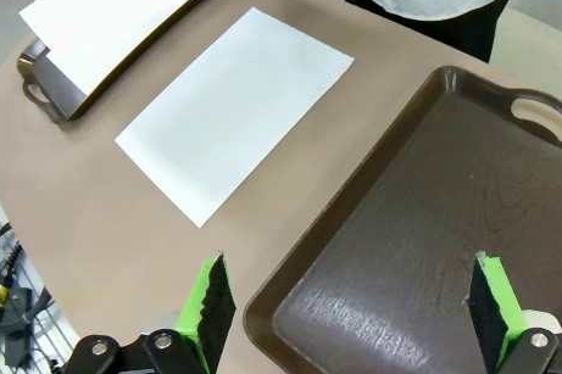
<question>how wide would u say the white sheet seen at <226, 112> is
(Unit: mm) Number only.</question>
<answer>302</answer>
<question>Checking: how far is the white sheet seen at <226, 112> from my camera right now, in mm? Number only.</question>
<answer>612</answer>
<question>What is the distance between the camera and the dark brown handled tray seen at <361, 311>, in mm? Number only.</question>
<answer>427</answer>
